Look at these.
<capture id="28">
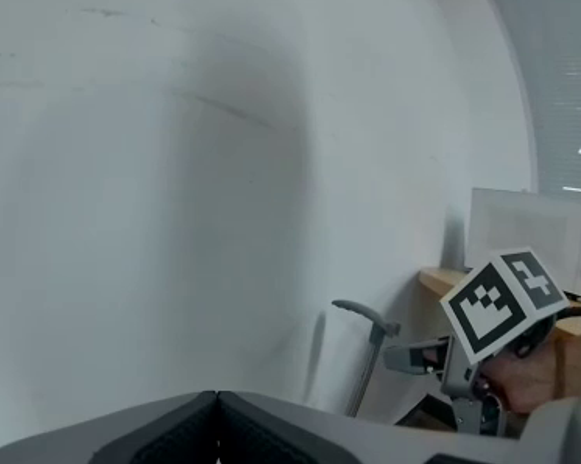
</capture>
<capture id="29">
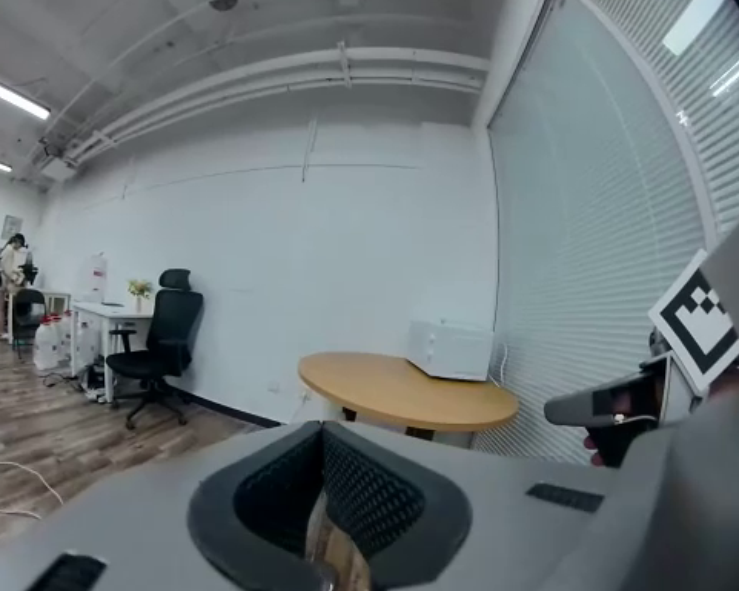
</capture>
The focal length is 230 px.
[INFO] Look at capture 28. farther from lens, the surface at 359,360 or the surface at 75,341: The surface at 359,360
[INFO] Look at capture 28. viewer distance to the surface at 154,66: 23 cm
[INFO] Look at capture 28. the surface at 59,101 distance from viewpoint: 16 cm
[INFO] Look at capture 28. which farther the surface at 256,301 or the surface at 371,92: The surface at 371,92
